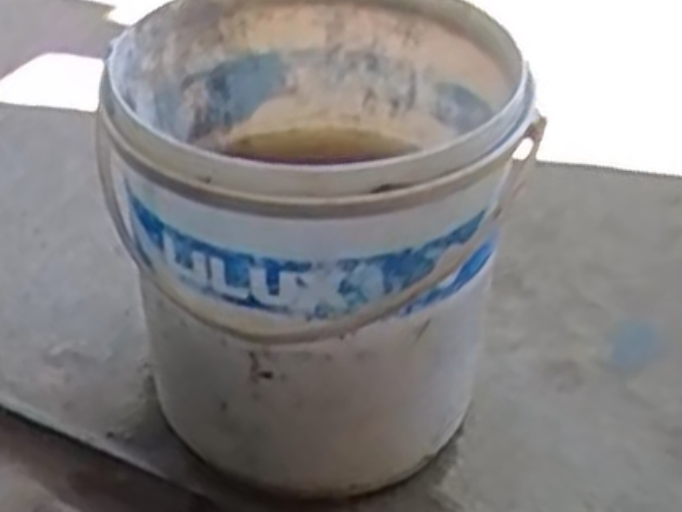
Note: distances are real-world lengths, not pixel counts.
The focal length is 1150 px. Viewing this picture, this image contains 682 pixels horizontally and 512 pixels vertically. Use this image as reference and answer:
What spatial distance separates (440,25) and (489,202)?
0.410 ft

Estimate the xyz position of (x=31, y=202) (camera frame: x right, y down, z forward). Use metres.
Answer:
(-0.207, -0.036, 0.751)

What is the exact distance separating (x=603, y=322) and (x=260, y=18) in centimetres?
26.2

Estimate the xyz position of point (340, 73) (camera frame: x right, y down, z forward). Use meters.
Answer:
(0.000, -0.096, 0.603)

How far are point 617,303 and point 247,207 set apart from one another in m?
0.316

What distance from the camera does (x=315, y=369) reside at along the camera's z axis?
19.33 inches

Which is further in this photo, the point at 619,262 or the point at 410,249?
the point at 619,262

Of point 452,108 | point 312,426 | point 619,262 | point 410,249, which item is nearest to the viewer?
point 410,249

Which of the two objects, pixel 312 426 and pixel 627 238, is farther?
pixel 627 238

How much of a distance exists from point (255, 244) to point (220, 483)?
0.502ft

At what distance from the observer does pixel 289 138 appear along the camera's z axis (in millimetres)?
612

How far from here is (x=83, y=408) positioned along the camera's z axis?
1.953ft

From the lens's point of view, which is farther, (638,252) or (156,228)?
(638,252)

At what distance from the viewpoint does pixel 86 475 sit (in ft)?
1.837

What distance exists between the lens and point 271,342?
47.8 cm

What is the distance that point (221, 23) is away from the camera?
1.877 feet

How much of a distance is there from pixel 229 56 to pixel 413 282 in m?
0.176

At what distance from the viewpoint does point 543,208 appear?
29.22 inches

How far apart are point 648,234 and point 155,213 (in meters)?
0.377

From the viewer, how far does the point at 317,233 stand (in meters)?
0.434

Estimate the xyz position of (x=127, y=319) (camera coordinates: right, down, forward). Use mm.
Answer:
(-124, 37, 657)

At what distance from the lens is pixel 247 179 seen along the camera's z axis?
1.425ft

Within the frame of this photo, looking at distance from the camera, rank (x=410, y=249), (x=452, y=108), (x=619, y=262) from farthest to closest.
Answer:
(x=619, y=262) → (x=452, y=108) → (x=410, y=249)
